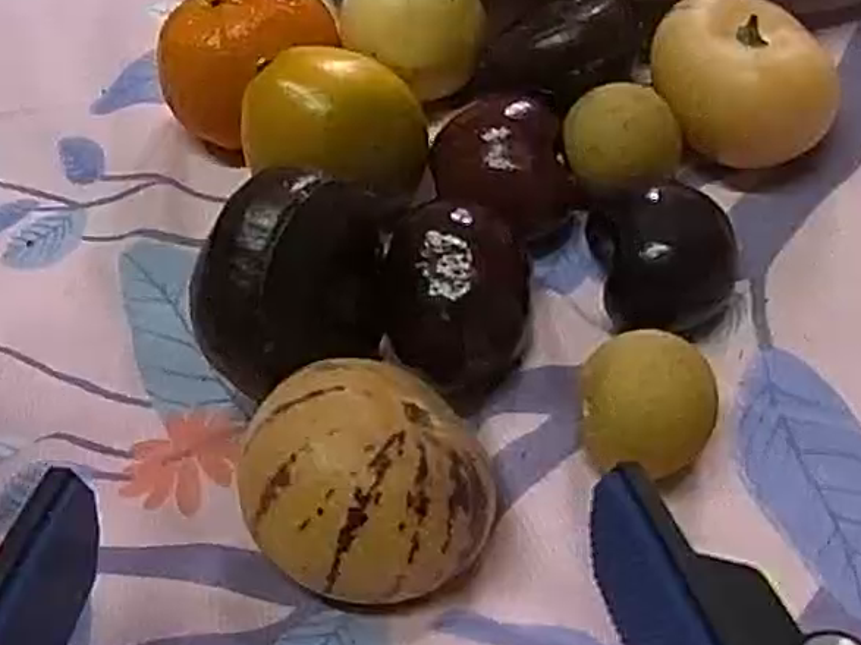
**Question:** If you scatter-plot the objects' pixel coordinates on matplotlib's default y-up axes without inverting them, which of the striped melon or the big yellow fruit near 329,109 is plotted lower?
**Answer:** the big yellow fruit

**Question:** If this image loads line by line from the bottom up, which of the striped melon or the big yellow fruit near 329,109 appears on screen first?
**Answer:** the striped melon

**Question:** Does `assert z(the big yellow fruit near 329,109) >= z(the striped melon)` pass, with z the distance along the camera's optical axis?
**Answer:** yes

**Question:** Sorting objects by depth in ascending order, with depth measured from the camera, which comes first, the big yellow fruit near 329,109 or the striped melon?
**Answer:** the striped melon

